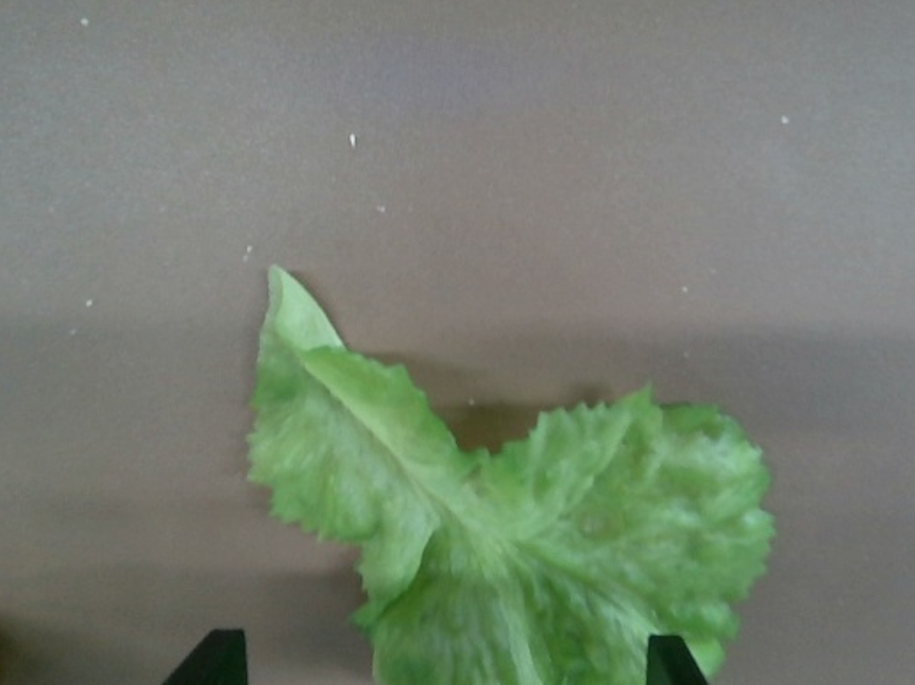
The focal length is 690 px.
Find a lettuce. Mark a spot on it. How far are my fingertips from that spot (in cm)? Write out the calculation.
Where the fingertips would meet: pixel (452, 649), depth: about 16.4 cm
Lettuce: pixel (521, 569), depth: about 19.2 cm
Forward = object depth - fingertip depth = 19.2 - 16.4 = 2.8 cm
Right of the fingertips: about 1.8 cm
Down from the fingertips: about -1.2 cm
Total distance = sqrt(forward^2 + right^2 + down^2) = sqrt(2.8^2 + 1.8^2 + (-1.2)^2) = 3.5 cm
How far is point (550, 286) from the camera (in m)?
0.19
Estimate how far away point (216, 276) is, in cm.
18.0
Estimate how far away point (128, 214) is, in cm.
17.6
